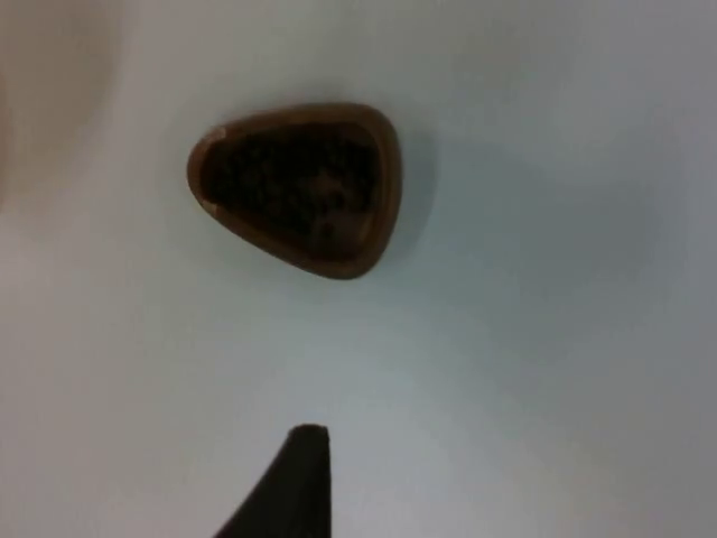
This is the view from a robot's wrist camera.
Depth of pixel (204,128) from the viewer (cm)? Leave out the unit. 32
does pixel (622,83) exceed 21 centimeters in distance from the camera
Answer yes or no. Yes
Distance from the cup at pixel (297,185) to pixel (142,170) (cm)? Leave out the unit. 7
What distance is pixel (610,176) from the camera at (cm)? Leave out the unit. 31
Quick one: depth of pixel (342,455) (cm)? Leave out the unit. 32
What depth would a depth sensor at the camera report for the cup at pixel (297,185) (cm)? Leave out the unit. 32
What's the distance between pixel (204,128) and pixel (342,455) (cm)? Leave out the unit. 17
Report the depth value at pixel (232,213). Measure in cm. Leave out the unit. 31
